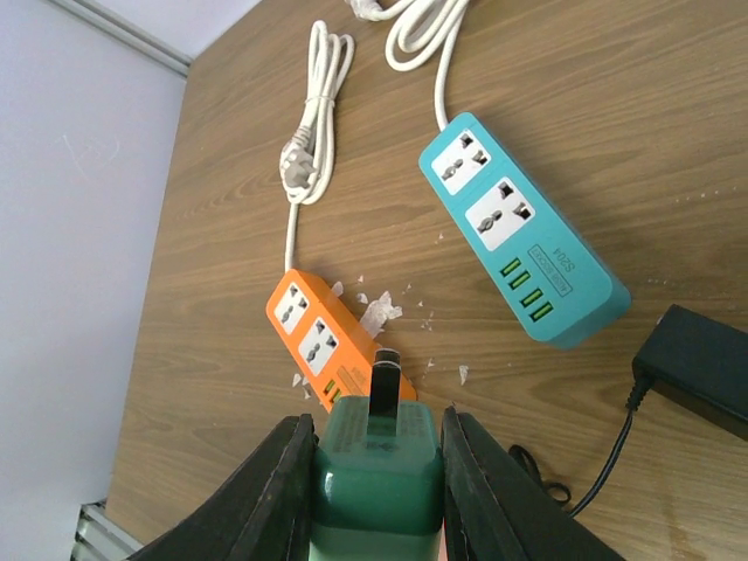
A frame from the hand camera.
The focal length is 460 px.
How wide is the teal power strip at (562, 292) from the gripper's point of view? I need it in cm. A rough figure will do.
Around 5 cm, I'd say.
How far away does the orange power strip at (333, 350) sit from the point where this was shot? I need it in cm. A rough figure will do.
About 33 cm.
